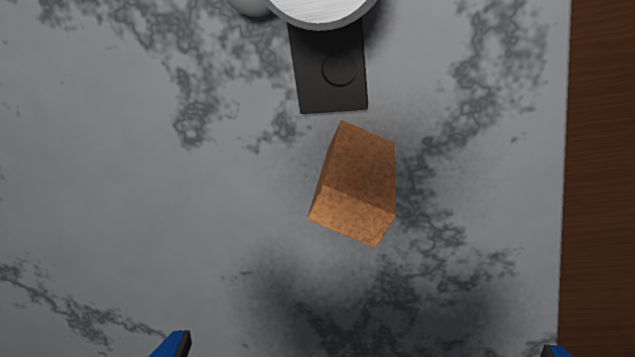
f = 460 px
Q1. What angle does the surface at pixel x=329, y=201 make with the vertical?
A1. ~90 degrees

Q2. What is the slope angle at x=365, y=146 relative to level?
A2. ~90 degrees

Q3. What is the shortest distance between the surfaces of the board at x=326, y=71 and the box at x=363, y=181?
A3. ~1.1 cm

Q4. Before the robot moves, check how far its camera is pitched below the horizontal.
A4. ~61 degrees

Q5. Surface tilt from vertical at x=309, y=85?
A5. ~90 degrees

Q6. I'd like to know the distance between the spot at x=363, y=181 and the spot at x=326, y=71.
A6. ~9.6 cm

